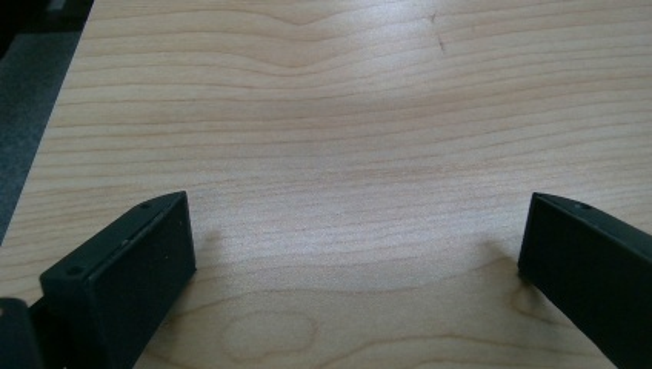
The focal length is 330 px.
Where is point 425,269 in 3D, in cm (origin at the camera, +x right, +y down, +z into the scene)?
(3.0, 2.5, 9.9)

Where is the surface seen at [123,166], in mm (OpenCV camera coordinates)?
(-70, -6, 115)

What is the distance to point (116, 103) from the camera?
0.13 meters

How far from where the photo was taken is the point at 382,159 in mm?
116

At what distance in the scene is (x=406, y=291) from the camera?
0.10 meters

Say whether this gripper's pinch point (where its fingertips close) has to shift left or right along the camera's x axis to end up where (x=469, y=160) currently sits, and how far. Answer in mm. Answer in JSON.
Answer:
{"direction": "right", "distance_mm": 40}

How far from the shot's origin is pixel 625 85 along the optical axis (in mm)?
129

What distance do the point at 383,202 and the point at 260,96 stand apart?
6.2 centimetres

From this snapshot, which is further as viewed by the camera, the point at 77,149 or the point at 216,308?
the point at 77,149

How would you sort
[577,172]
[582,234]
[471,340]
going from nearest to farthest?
[582,234]
[471,340]
[577,172]

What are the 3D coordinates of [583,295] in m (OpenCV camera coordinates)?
(0.054, 0.023, 0.069)

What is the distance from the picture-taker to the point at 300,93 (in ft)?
0.42

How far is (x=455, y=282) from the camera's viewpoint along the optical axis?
0.10 meters

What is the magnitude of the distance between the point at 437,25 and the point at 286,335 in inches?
5.34

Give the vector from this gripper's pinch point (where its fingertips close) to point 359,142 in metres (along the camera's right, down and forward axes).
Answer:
(0.002, -0.022, 0.005)

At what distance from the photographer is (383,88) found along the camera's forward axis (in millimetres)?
129

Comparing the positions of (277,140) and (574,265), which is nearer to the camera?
(574,265)

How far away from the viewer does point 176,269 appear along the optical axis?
0.250 ft

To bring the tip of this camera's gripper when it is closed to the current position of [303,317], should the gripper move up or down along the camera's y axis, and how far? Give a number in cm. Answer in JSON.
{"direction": "down", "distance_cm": 3.0}

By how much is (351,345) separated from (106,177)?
9.7cm

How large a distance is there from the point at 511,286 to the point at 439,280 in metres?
0.02

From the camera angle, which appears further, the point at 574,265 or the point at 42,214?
the point at 42,214

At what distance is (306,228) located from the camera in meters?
0.10

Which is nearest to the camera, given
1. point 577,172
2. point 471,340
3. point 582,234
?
point 582,234

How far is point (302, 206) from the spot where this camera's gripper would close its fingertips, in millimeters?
18

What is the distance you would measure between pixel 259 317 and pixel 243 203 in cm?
3.6

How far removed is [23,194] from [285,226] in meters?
0.09
